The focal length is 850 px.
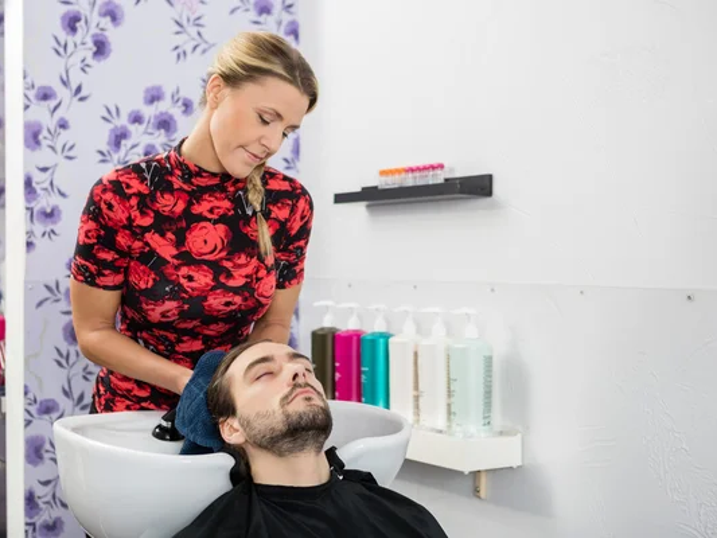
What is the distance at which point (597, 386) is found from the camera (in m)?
1.81

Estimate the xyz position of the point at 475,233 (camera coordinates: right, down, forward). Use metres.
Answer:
(0.28, -0.09, 2.06)

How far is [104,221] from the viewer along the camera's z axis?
155 centimetres

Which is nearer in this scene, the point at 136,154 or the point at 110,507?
the point at 110,507

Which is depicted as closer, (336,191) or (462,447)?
(462,447)

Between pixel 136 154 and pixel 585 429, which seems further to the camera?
pixel 136 154

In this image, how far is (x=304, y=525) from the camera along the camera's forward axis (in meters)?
1.35

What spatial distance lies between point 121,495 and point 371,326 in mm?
1151

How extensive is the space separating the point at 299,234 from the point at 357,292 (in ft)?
2.17

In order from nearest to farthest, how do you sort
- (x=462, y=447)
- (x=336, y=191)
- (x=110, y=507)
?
(x=110, y=507)
(x=462, y=447)
(x=336, y=191)

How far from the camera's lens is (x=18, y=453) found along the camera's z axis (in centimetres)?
206

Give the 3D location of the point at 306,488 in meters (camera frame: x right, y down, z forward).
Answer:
(-0.09, 0.36, 1.40)

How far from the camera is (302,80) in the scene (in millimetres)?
1506

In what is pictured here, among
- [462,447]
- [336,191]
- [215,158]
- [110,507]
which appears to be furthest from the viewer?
[336,191]

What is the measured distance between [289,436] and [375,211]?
3.42 ft

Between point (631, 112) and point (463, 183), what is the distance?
43 cm

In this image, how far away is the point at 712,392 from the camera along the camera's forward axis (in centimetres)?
162

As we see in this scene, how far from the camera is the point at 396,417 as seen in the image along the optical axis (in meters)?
1.57

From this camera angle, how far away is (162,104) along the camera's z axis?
7.41ft

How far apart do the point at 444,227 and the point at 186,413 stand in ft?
3.12

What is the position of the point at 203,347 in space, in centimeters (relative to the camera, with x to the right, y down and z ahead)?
(-31, 16, 168)

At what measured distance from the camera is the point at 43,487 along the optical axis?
81.5 inches

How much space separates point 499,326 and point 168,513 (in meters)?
0.98
